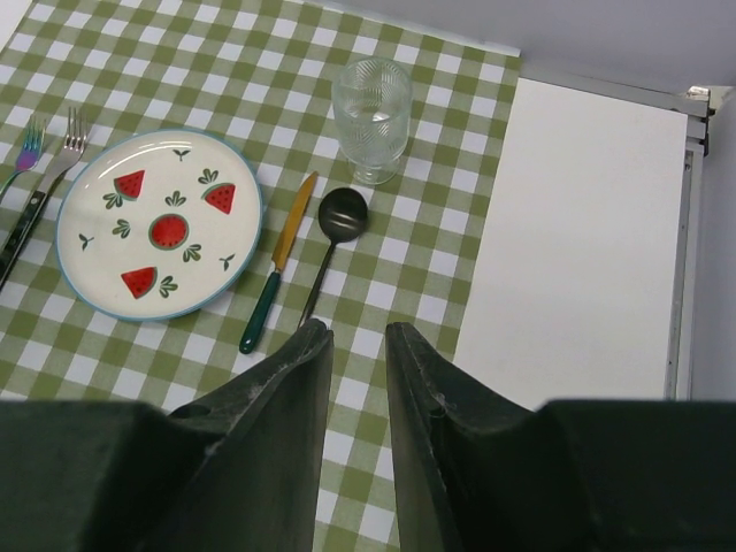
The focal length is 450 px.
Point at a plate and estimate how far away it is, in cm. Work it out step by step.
Location: (162, 215)
Endpoints: (63, 273), (253, 178)
Span in pixels = √((253 - 63)² + (273 - 178)²) = 212 px
Physical span ≈ 20.3 cm
Distance = focal length × physical span / span in pixels = 450 × 20.3 / 212 = 43.1 cm
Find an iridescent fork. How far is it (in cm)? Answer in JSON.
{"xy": [29, 155], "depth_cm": 48.9}
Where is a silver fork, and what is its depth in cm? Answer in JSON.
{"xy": [67, 158], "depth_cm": 48.6}
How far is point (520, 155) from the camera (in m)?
0.478
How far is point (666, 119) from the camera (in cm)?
48.9
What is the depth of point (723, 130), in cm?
48.1
